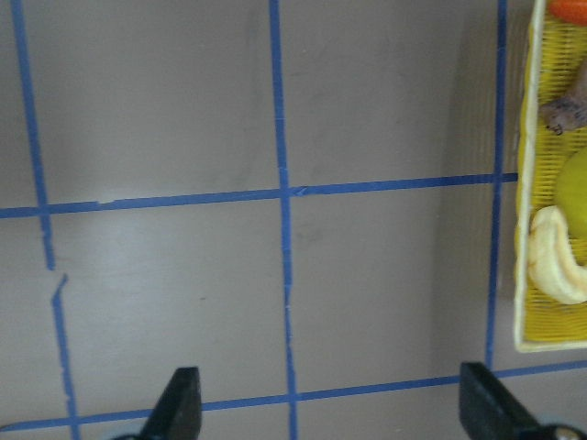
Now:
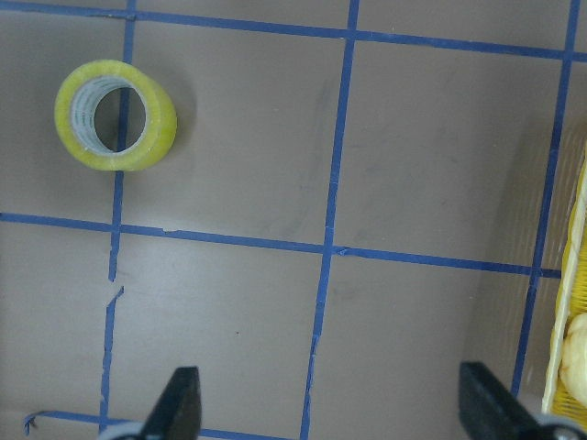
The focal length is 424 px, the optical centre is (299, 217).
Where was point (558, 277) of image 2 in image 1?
[516, 177]
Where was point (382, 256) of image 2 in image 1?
[342, 189]
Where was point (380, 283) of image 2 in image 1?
[345, 218]
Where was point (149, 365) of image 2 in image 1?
[114, 352]
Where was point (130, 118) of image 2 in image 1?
[33, 80]
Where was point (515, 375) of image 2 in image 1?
[490, 285]
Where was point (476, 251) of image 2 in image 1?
[436, 168]
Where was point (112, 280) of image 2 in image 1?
[51, 268]
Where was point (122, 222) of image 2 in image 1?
[49, 202]
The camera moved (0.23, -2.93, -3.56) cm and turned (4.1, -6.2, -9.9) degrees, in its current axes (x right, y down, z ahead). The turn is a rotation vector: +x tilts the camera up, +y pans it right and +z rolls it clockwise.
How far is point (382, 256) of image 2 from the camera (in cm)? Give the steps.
In image 1: (342, 189)
Lens distortion: small
With the camera's turn undone = (342, 189) rotated by (-4.1, 6.2, 9.9) degrees = (390, 231)
Parallax in y = 231 - 256 = -25 px
Pixels from centre = 231 - 217 = 14 px
Depth = (focal length * move down - pixels from centre * move ahead) / parallax = (424 * (-2.93) - 14 * (-3.56)) / (-25) = (-1242.32 - (-49.84)) / (-25) = -1192.48 / (-25) = 47.7 cm
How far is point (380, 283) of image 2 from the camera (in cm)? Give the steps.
In image 1: (345, 218)
Lens distortion: small
With the camera's turn undone = (345, 218) rotated by (-4.1, 6.2, 9.9) degrees = (389, 261)
Parallax in y = 261 - 283 = -22 px
Pixels from centre = 261 - 217 = 44 px
Depth = (focal length * move down - pixels from centre * move ahead) / parallax = (424 * (-2.93) - 44 * (-3.56)) / (-22) = (-1242.32 - (-156.64)) / (-22) = -1085.68 / (-22) = 49.3 cm
